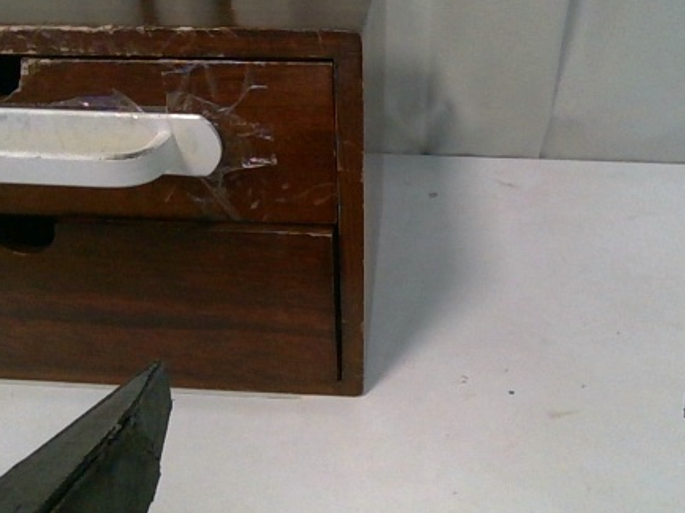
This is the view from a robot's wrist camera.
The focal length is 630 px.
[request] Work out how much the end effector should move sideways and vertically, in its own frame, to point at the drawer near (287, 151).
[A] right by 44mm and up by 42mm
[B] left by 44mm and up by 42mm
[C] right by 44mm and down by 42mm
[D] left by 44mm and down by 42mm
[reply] D
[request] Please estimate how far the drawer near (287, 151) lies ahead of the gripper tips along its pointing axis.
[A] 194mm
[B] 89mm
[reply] A
